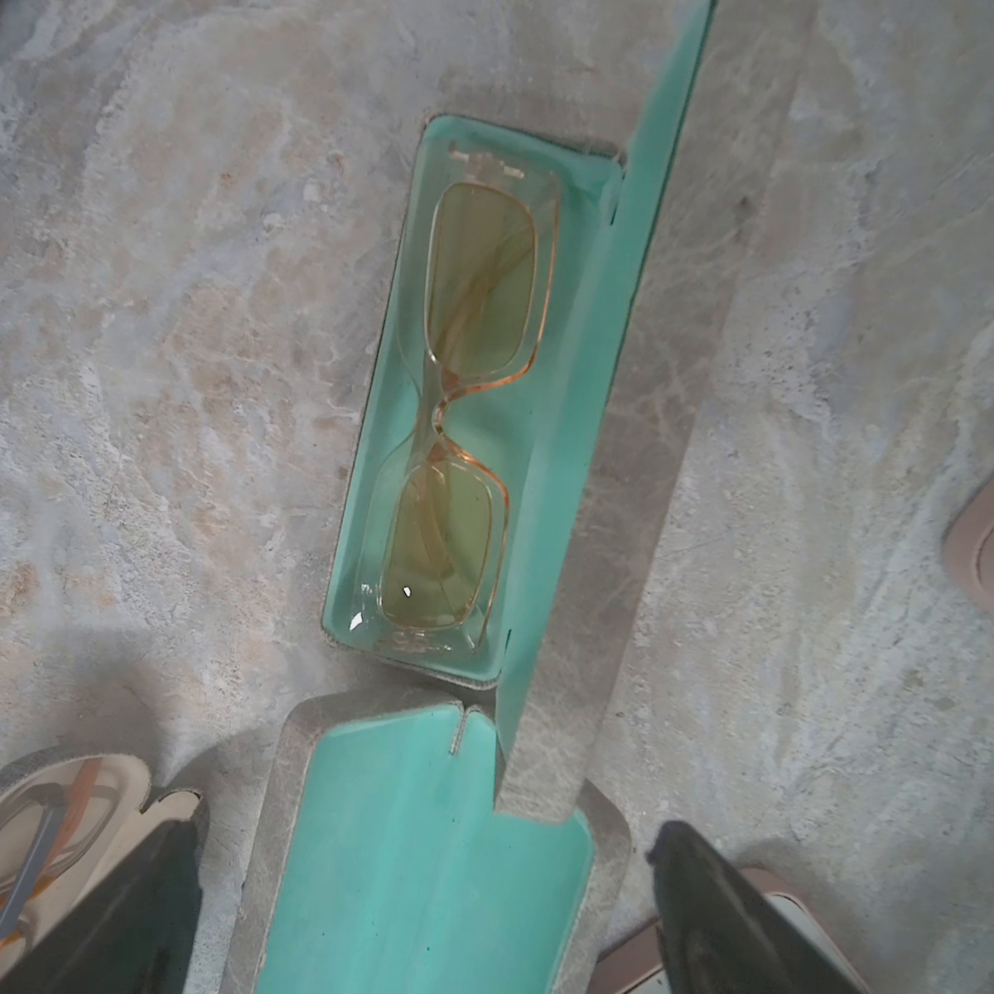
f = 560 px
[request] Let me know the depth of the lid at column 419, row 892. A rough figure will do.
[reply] 0.21 m
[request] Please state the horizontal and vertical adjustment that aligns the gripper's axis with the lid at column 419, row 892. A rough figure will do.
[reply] 0.00 m left, then 0.13 m down
